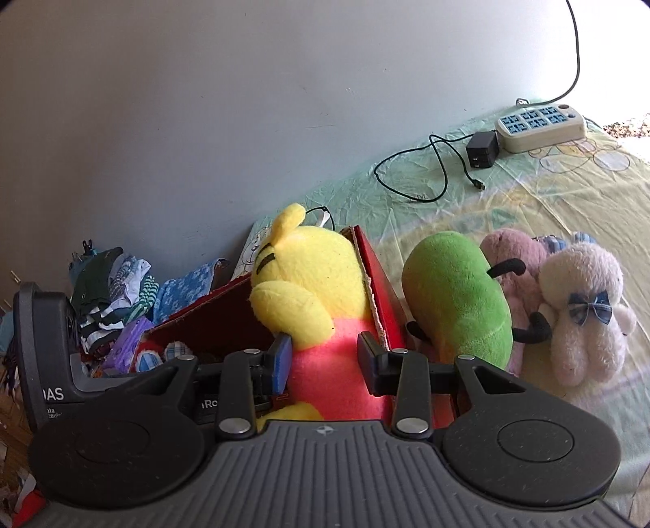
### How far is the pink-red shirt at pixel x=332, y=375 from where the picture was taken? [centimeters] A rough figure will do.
13 centimetres.

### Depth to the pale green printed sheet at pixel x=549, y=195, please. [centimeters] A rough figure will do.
31 centimetres.

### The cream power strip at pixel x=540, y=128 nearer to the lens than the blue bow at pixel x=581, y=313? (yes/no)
No.

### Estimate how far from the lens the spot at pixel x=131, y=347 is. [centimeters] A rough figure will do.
54 centimetres.

